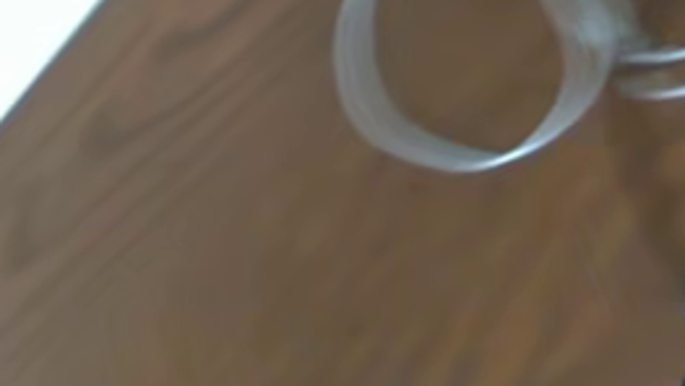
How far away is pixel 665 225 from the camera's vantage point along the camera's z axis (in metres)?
0.357

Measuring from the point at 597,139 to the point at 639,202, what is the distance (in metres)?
0.031

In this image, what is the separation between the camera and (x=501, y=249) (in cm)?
38.7

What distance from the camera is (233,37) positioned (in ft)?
1.568

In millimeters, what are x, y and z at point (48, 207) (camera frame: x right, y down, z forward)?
(-189, 10, 527)

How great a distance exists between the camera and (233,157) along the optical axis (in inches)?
18.25

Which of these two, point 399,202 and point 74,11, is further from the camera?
point 74,11

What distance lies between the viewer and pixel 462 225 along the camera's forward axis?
15.61 inches

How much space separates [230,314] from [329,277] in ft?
0.202

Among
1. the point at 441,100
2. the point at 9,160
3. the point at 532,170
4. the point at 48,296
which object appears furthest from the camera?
the point at 9,160

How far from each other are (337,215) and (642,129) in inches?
5.71

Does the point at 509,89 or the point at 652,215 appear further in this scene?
the point at 509,89

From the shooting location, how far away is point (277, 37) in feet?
1.517

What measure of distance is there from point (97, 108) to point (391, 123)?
0.204 metres

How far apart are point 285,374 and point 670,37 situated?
23.4cm

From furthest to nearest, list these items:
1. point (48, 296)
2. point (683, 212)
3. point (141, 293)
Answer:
point (48, 296) → point (141, 293) → point (683, 212)

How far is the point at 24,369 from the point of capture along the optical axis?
51.2 cm

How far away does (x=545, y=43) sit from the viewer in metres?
0.391

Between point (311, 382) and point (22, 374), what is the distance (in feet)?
0.673

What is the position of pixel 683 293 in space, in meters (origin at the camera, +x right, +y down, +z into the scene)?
(0.130, 0.038, 0.351)

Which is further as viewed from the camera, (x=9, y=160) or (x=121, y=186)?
(x=9, y=160)

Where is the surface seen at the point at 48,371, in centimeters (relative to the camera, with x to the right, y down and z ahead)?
(-17.8, 10.7, 50.2)

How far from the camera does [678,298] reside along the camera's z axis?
0.351 meters
